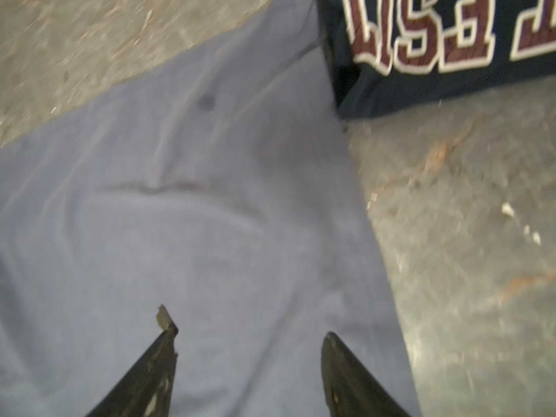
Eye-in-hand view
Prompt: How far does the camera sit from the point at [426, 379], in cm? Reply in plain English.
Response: The point at [426, 379] has a depth from the camera of 19.3 centimetres.

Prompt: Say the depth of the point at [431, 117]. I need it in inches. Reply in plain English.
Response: The point at [431, 117] lies at roughly 7.3 inches from the camera.

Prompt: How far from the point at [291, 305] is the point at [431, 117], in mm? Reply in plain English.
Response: The vector from the point at [431, 117] to the point at [291, 305] has a length of 174 millimetres.

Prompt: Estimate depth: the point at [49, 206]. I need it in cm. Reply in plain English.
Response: The range from the camera to the point at [49, 206] is 23.2 centimetres.

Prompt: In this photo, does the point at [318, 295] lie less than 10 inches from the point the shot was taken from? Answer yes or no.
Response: Yes

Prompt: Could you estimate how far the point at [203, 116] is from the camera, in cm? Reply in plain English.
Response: The z-distance from the camera to the point at [203, 116] is 20.7 centimetres.

